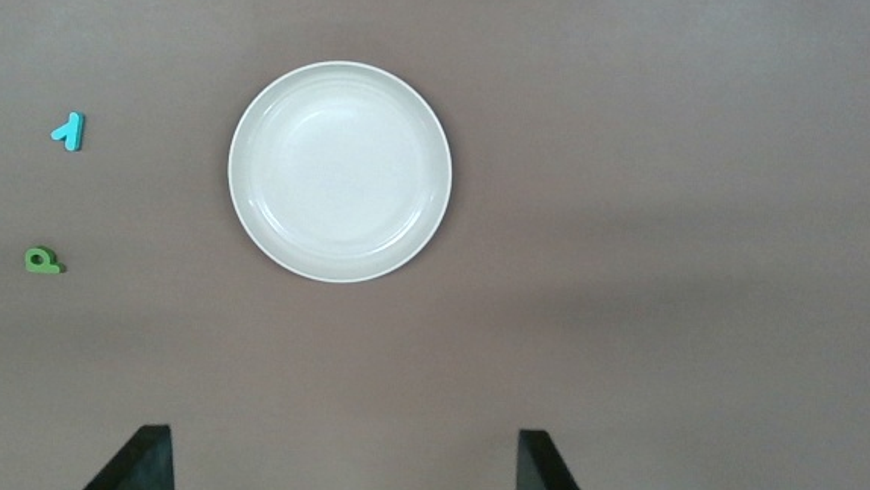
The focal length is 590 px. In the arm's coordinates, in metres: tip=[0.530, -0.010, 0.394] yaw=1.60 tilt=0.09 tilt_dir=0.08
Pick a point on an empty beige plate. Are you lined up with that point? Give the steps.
Empty beige plate: at (338, 172)
Spot straight below the gripper: (370, 204)
Offset right in the image ≈ -0.029 m
Offset up in the image ≈ 0.031 m
Image right, in the arm's axes = (cos(yaw), sin(yaw)) = (cos(1.60), sin(1.60)) = (-0.029, 1.000)
Image up, in the arm's axes = (-sin(yaw), cos(yaw)) = (-1.000, -0.029)
Move = offset right × image right + offset up × image up = -0.029 × (-0.029, 1.000) + 0.031 × (-1.000, -0.029) = (-0.030, -0.030) m
Goal = tip + move = (0.530, -0.010) + (-0.030, -0.030) = (0.500, -0.040) m
Distance to move = √((-0.030)² + (-0.030)²) = 0.042 m
Lined up (within 0.02 m)? 0.042 ≥ 0.02, so no
